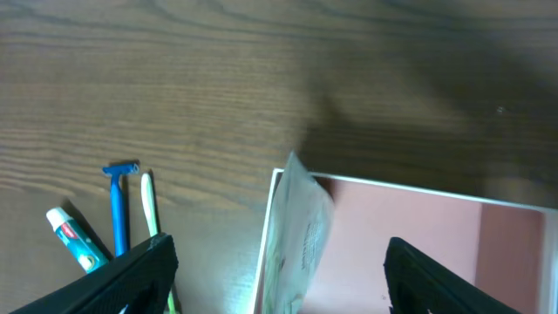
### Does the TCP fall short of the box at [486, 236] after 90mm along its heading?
yes

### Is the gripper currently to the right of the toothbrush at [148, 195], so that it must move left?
yes

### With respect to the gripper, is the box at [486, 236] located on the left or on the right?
right

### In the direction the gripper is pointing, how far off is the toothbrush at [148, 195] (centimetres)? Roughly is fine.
20

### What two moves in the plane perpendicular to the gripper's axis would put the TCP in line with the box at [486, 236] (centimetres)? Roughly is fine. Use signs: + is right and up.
(19, -10)

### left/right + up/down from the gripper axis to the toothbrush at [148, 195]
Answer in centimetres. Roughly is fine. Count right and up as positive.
(-15, -10)

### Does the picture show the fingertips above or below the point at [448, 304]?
above

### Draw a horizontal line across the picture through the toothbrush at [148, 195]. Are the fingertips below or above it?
below

